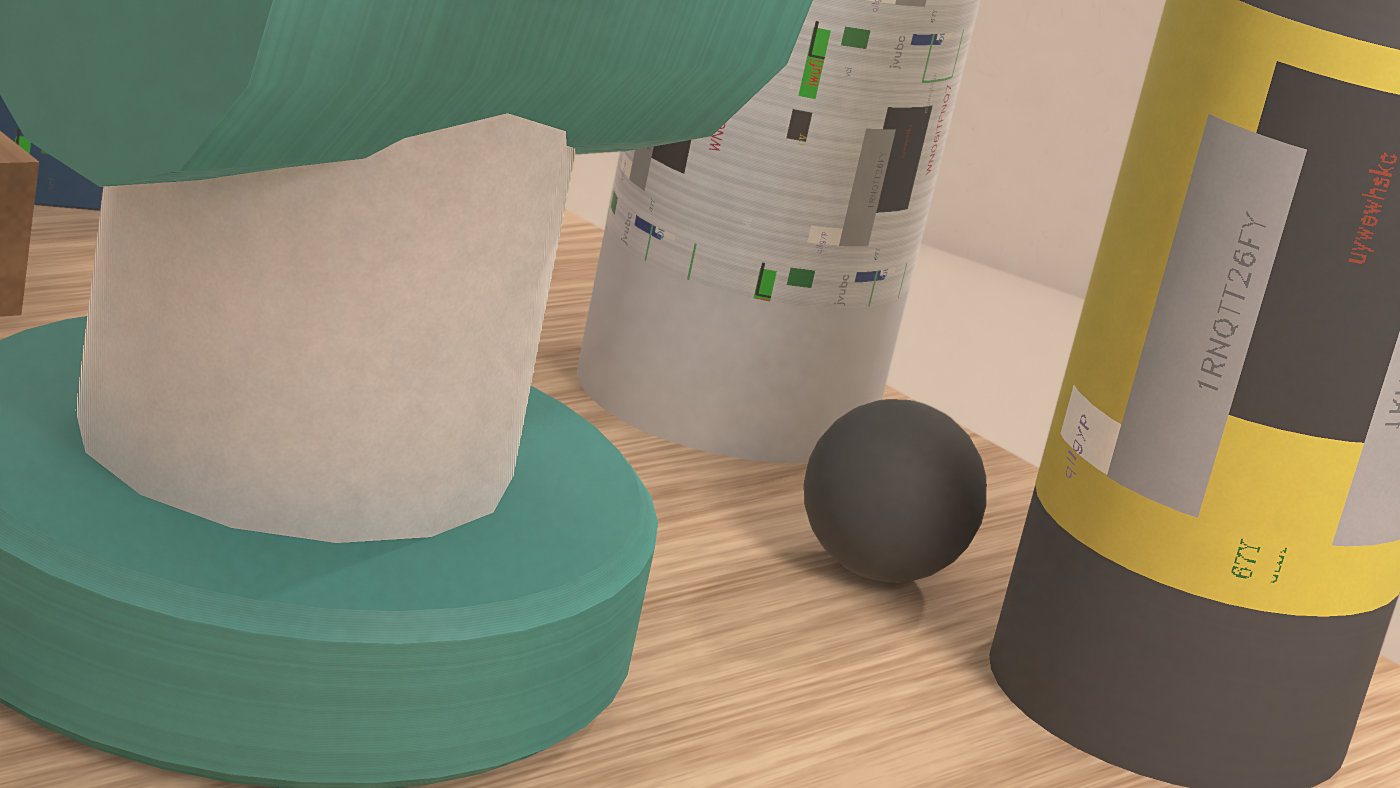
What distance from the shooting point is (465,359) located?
1.512 feet

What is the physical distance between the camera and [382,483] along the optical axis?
463 millimetres

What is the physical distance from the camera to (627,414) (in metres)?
0.633

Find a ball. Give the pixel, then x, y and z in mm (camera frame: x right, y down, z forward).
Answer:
[895,490], at (41, 20, 556)

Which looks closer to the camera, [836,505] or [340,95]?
[340,95]

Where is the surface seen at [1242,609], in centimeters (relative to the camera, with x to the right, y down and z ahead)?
(10.3, 4.1, 50.4)

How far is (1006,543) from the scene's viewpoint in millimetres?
612

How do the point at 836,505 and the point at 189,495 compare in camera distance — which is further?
the point at 836,505

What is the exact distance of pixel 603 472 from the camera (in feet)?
1.689

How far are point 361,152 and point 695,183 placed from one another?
183mm

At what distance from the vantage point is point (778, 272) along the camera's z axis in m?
0.610

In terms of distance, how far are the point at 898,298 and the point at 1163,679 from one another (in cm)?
15.1

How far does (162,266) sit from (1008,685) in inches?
7.68

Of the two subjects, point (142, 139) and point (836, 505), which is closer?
point (142, 139)

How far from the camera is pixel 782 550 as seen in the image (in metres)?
0.584

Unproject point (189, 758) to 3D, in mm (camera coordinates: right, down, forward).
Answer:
(-86, 61, 444)

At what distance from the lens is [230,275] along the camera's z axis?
0.446 metres

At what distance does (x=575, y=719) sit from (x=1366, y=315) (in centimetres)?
16.1
